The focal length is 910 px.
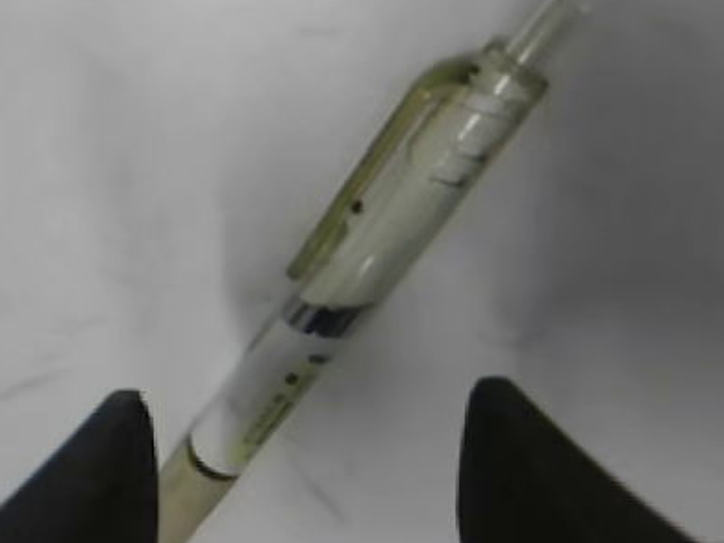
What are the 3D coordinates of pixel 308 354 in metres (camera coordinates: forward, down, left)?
(0.140, 0.013, 0.008)

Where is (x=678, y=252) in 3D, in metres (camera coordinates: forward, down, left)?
(0.139, -0.003, -0.047)

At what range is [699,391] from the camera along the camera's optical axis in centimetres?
14.8

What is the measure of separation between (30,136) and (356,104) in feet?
0.160

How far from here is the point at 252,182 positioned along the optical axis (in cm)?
13.6

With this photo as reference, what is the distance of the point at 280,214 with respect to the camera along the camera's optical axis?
0.452ft

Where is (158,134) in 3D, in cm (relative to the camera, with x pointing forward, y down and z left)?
(13.3, -2.0, 3.0)

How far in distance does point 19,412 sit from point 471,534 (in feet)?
0.272

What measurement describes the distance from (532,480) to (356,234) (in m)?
0.052

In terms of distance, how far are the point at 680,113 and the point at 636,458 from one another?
58 mm

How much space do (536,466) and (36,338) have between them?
0.089 metres

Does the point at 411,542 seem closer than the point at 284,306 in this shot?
No

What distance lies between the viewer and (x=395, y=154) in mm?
130

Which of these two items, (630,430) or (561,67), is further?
(630,430)

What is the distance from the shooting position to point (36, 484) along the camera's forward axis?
0.090 metres

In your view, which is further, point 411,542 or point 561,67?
point 411,542

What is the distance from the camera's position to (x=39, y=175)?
13.6 centimetres

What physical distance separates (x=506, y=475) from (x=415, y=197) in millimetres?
47

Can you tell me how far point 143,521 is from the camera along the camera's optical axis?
11.2 cm

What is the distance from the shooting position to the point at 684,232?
5.40 inches

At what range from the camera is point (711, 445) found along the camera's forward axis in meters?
0.152
